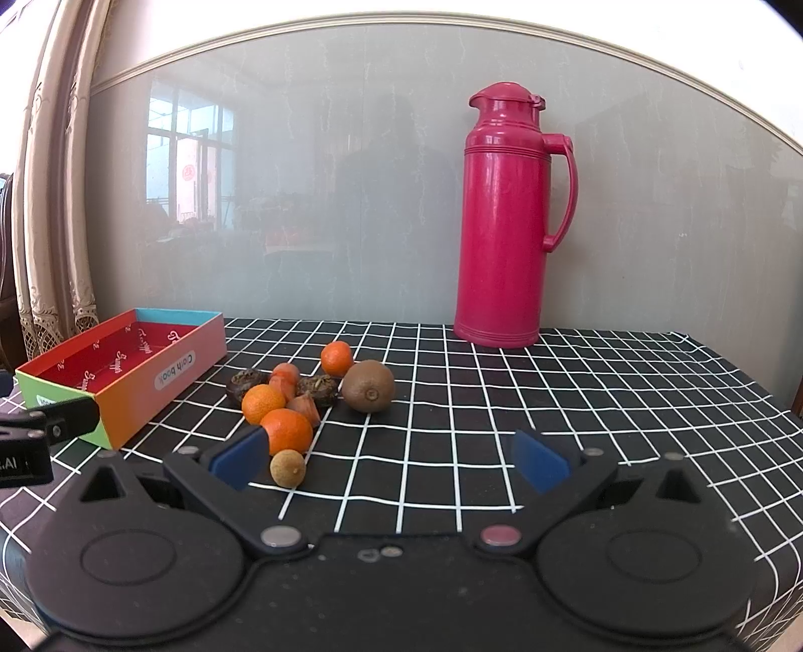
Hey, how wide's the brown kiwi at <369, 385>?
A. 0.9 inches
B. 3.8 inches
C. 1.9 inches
C
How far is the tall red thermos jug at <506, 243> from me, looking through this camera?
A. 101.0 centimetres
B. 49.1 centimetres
B
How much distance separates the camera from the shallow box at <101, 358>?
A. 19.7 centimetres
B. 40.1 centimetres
B
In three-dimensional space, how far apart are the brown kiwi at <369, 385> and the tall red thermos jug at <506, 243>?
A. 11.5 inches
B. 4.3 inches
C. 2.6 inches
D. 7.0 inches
A
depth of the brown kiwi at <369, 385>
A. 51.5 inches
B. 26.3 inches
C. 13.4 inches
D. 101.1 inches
C
